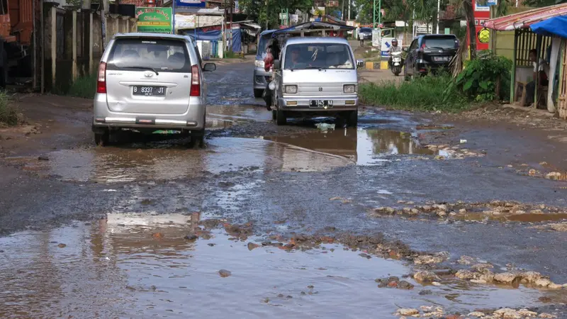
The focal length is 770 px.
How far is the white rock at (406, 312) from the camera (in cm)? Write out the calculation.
Opposite edges: (396, 312), (419, 312)
Real size ≈ 14.3 cm
Apparent size = 419 - 396 = 23 px
Distance = focal length * real size / apparent size = 770 * 14.3 / 23 = 478.7 cm
